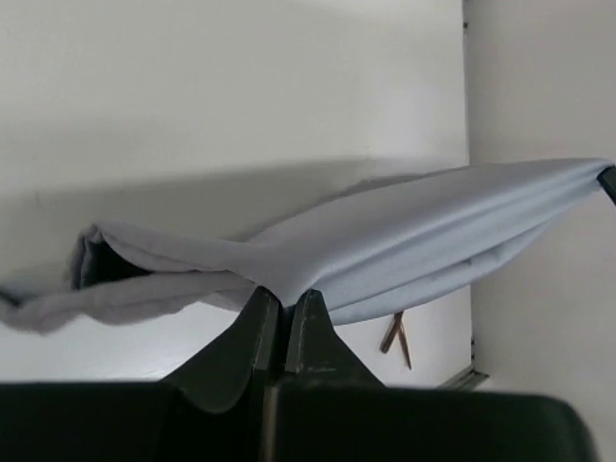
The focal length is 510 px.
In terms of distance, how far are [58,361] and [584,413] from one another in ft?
2.90

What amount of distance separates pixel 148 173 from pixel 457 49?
0.64 meters

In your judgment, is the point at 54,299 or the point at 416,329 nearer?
the point at 54,299

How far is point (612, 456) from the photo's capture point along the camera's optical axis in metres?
0.88

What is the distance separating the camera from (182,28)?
0.49 metres

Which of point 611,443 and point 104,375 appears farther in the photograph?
point 611,443

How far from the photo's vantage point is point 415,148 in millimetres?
792

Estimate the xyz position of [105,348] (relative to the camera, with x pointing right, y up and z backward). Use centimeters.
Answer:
(-18.0, -10.4, -44.3)

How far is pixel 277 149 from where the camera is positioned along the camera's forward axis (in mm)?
583

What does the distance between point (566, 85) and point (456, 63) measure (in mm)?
190

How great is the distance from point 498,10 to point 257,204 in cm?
65.6

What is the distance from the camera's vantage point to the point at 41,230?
40.2cm

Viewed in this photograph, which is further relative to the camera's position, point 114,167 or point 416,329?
point 416,329

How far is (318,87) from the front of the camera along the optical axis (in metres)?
0.63

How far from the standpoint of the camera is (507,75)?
922 millimetres

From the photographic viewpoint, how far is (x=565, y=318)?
90.2 centimetres

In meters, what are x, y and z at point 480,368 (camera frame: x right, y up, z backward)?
(0.352, -0.282, -1.021)
